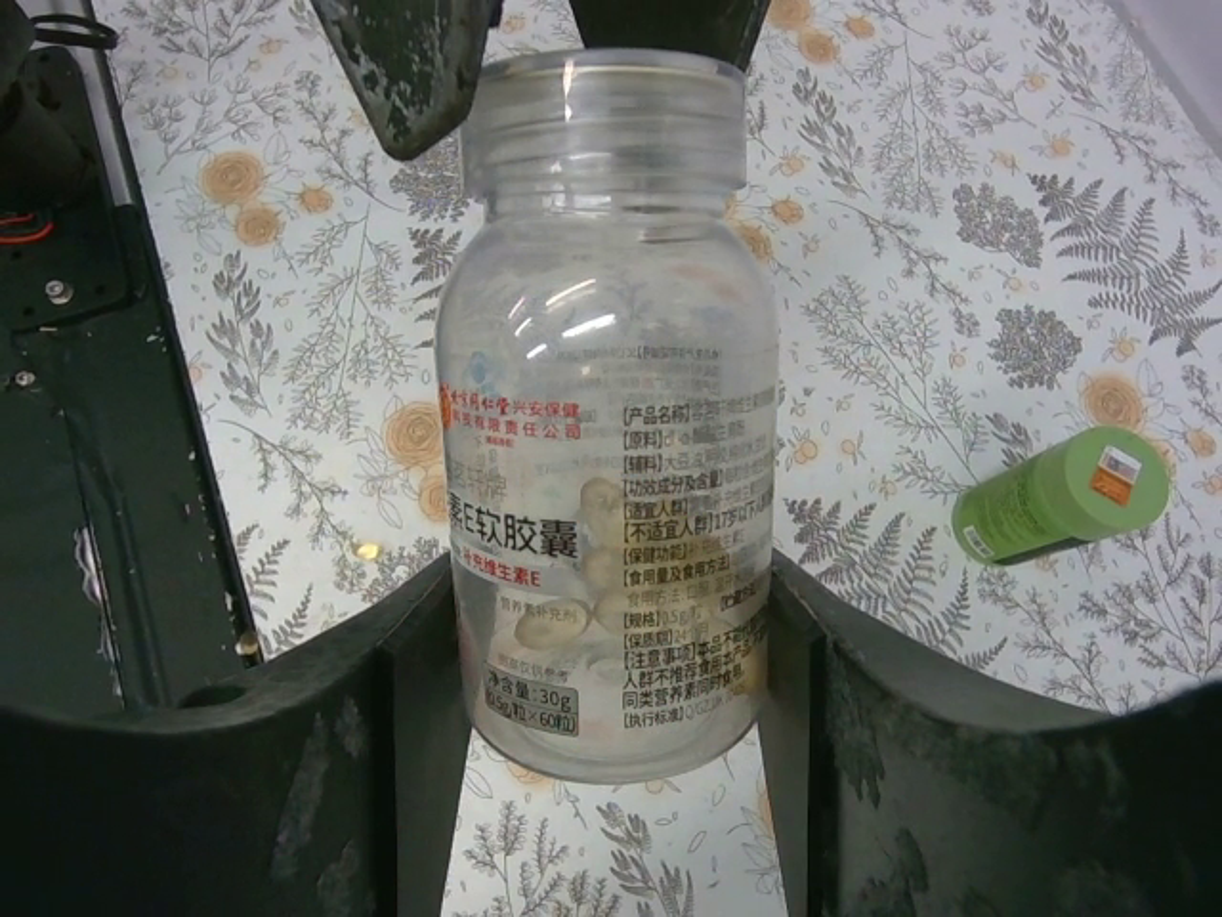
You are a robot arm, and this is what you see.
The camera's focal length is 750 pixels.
To pick up the green bottle, how wide is it across?
roughly 47 mm
So how far away from us is the green bottle in this picture?
roughly 334 mm
The green bottle — how long is it?
roughly 111 mm
